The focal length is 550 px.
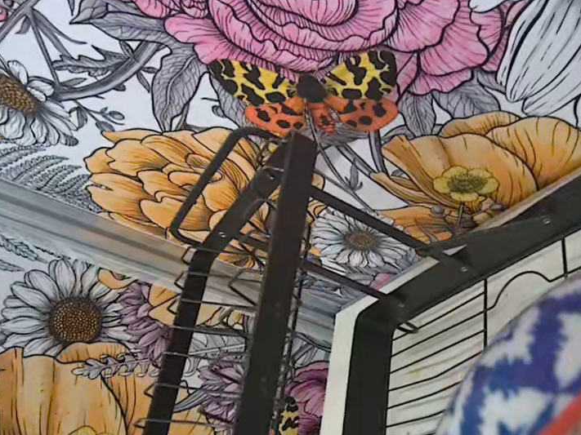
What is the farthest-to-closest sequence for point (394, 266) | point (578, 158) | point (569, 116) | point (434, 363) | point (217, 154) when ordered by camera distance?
1. point (394, 266)
2. point (217, 154)
3. point (434, 363)
4. point (578, 158)
5. point (569, 116)

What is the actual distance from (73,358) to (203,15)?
16.12 inches

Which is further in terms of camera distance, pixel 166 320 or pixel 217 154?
pixel 166 320

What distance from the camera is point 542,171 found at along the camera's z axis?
0.499 metres

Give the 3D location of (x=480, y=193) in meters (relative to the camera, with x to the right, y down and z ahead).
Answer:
(0.196, -0.023, 0.542)

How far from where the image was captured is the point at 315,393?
0.786 m

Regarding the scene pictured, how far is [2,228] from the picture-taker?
71.0 centimetres

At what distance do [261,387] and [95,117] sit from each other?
1.256ft

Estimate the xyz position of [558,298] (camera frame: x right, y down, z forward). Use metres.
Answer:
(0.040, 0.011, 0.075)

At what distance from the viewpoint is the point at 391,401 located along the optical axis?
556mm

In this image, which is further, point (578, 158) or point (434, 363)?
point (434, 363)

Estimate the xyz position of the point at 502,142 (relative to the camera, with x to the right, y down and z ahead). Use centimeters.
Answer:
(19.4, -6.4, 48.0)

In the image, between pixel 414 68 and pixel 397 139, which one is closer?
pixel 414 68

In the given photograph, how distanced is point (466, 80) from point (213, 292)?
47.2 cm

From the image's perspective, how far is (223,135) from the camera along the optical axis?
0.563 m

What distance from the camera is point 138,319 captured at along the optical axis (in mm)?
731

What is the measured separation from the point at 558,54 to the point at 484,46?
5.7 centimetres

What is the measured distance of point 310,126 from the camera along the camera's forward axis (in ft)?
1.726

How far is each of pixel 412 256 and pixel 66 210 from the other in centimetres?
40.4

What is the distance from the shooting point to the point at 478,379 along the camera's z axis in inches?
3.07

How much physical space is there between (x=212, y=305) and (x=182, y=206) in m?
0.169

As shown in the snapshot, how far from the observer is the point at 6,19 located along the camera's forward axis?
0.506m

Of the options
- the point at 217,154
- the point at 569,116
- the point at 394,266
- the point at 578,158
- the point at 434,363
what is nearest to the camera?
the point at 569,116
